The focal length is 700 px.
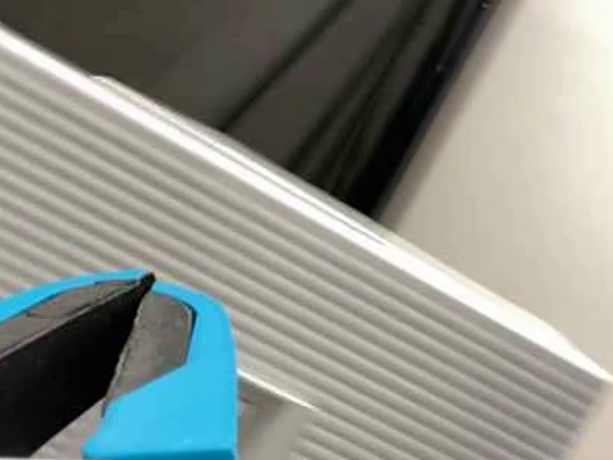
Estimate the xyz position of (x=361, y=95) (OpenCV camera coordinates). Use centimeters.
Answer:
(8.4, -20.6, 106.9)

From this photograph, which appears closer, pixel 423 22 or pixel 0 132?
pixel 0 132

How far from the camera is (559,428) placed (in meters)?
0.297

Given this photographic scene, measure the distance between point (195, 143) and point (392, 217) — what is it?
0.800 m

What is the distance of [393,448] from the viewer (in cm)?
29.9

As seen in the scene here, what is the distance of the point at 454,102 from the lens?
1.044 metres

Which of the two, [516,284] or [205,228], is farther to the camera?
[516,284]

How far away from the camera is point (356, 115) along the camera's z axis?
3.547ft

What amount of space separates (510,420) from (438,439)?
3.2cm

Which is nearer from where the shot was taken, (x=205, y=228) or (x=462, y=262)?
(x=205, y=228)

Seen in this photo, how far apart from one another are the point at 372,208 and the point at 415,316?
817mm

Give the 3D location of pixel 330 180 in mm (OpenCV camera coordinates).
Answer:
(38, -79, 1113)

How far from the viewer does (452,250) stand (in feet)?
3.207

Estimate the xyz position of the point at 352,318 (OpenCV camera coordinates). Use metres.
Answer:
(0.019, 0.037, 0.293)

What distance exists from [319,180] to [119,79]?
1.227ft

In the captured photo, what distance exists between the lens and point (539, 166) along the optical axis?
921 millimetres

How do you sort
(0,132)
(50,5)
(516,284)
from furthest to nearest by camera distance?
(516,284) → (50,5) → (0,132)

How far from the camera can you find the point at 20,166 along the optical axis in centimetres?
28.0

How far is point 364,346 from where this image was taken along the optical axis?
294 mm

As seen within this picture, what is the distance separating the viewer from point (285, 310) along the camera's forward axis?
0.960 ft

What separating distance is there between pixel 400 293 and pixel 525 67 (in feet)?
2.556

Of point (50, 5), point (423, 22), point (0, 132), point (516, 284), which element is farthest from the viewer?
point (423, 22)

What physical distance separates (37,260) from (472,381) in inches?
7.30
